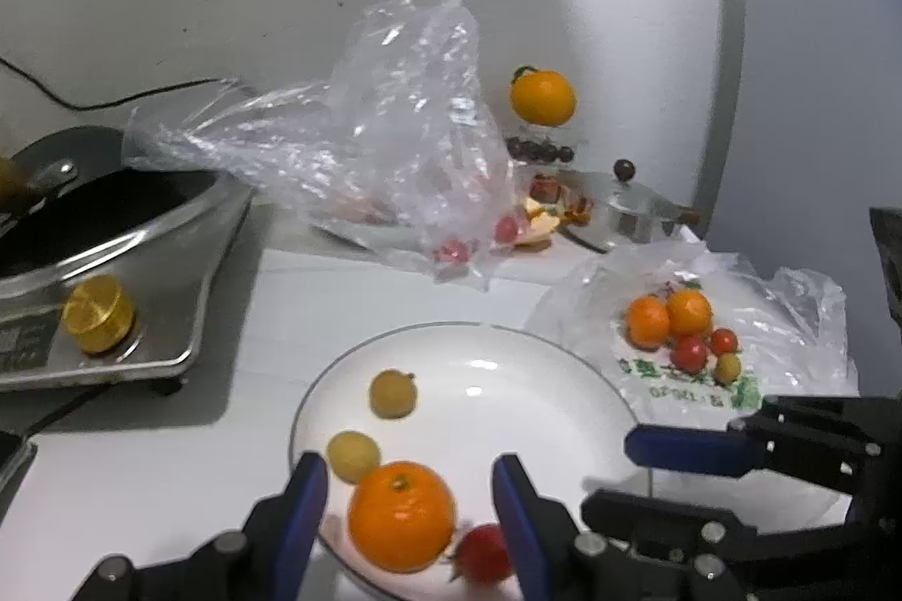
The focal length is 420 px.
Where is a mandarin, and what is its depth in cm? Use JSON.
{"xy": [401, 516], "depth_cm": 14.4}
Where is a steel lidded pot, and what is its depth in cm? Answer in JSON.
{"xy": [633, 208], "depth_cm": 42.4}
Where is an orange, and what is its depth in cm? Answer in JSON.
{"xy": [543, 97], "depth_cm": 46.8}
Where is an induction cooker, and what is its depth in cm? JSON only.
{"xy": [91, 303], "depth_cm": 16.4}
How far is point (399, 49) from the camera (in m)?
0.264
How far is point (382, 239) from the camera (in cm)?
37.6
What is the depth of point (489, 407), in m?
0.238
